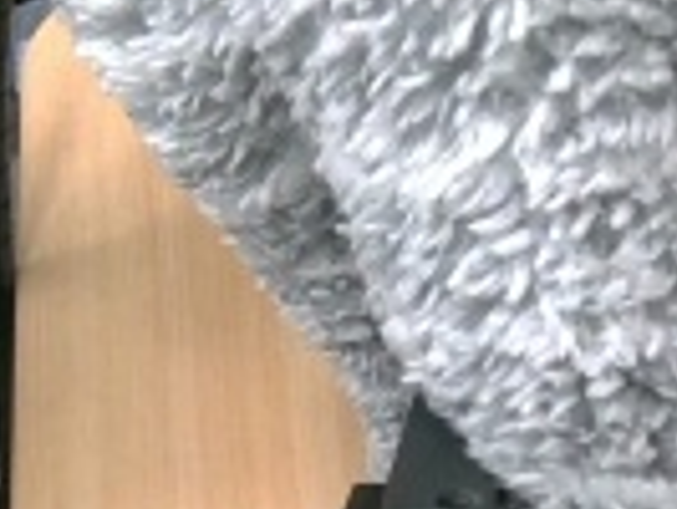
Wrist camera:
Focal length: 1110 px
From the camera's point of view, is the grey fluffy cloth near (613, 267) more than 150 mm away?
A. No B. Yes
A

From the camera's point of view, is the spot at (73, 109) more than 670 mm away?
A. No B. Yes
A

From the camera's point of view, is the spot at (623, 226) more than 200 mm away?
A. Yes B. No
B

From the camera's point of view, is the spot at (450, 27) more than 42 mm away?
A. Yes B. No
A

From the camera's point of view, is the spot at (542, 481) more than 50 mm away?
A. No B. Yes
B

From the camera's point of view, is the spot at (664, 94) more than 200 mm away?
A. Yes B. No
B

